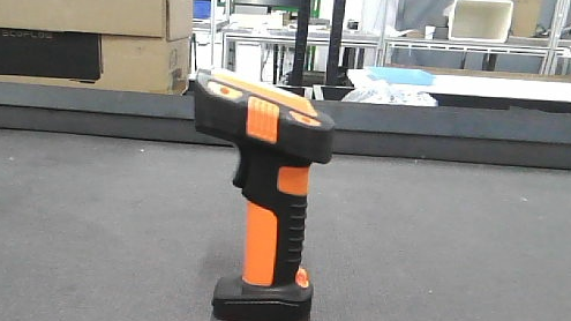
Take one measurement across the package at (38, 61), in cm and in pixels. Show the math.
Actual size ≈ 8.7 cm
Opposite edges: (37, 83), (40, 30)
Size in pixels = sqrt((40 - 37)^2 + (83 - 30)^2) = 53 px
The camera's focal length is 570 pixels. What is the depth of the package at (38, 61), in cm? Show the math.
Depth = focal length * actual size / size in pixels = 570 * 8.7 / 53 = 93.6 cm
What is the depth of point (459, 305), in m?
0.489
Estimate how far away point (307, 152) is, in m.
0.384
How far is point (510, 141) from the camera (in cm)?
89.2
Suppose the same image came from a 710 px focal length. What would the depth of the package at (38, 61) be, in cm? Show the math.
Depth = focal length * actual size / size in pixels = 710 * 8.7 / 53 = 116.5 cm
